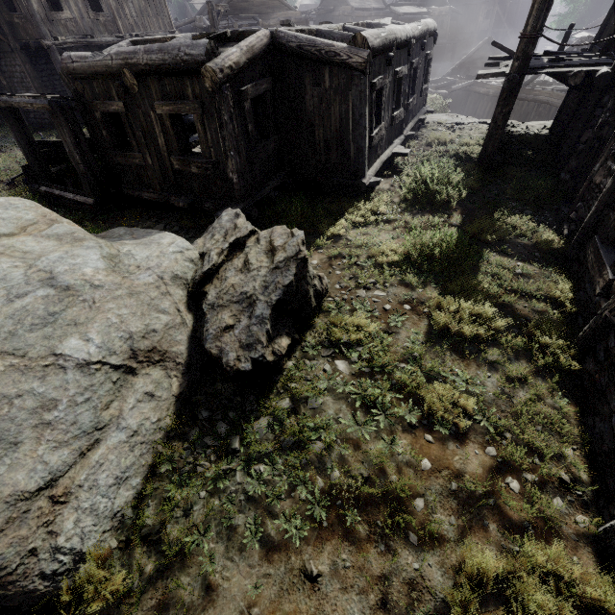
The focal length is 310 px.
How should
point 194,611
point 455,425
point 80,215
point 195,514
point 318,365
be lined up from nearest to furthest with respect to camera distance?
point 194,611, point 195,514, point 455,425, point 318,365, point 80,215

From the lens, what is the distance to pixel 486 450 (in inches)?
138

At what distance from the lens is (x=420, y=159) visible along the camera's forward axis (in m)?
10.8

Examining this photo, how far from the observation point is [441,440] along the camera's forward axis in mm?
3635

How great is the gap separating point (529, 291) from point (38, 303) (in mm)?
7352

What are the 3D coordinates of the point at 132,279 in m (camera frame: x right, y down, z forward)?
(-2.49, -0.40, 4.36)

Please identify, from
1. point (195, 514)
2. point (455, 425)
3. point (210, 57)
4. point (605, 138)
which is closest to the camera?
point (195, 514)

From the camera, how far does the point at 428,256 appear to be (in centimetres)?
609

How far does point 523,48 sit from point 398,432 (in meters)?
10.1

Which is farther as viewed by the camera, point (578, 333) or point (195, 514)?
point (578, 333)

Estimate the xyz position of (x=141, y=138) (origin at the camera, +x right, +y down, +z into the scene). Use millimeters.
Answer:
(-4144, -4216, 7688)

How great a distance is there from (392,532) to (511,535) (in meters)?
1.12

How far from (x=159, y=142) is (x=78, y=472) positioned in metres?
7.32

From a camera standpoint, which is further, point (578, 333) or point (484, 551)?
point (578, 333)

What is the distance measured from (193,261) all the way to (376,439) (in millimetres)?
3870

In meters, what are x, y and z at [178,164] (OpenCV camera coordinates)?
(-3.20, -3.53, 7.60)

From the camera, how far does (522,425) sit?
144 inches

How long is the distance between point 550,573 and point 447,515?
85 centimetres

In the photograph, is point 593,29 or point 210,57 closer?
point 210,57

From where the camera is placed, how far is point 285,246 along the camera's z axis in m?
4.42

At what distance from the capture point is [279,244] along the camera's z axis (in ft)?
14.9

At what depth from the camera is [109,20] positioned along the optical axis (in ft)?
57.8

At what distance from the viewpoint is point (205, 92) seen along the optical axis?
630 centimetres
